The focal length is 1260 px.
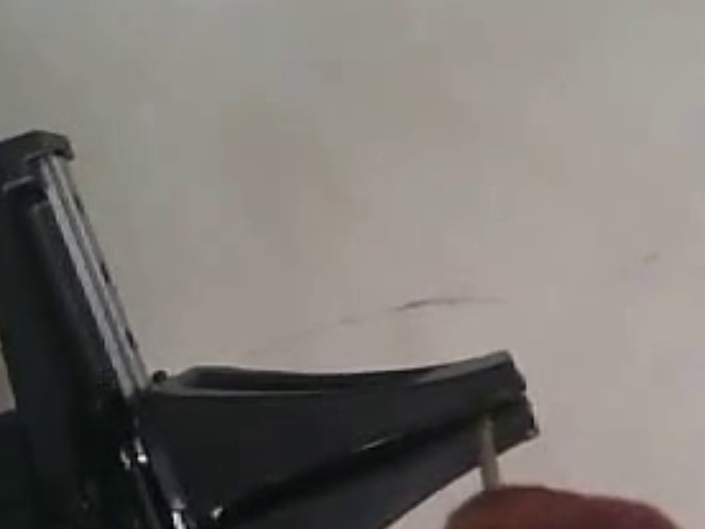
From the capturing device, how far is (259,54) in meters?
0.654

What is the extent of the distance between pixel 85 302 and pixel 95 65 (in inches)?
25.18

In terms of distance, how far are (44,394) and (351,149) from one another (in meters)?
0.345

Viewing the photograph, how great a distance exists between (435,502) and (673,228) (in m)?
0.133

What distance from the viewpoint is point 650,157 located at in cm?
40.6

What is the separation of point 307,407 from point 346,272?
12.43 inches

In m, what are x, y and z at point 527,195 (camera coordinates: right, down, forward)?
(0.063, -0.025, 0.451)

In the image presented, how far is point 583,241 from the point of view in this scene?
1.382 feet

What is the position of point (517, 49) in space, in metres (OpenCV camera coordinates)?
(0.063, -0.081, 0.479)

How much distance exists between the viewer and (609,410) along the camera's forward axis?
39.1cm

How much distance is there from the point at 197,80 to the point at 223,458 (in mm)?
511

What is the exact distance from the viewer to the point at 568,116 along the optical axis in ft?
1.457

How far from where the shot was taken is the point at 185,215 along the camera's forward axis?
676mm

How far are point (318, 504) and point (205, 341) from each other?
40.9 cm

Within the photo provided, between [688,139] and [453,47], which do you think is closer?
[688,139]

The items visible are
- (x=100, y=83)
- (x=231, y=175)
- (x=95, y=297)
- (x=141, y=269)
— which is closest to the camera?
(x=95, y=297)

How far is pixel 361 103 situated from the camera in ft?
1.843

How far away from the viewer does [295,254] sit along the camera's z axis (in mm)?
575

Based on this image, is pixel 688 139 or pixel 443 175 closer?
pixel 688 139

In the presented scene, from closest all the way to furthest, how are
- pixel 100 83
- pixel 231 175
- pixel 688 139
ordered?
1. pixel 688 139
2. pixel 231 175
3. pixel 100 83

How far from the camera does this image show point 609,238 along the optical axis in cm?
41.1

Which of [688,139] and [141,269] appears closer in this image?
[688,139]

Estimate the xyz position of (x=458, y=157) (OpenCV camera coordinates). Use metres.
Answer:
(0.041, -0.042, 0.491)
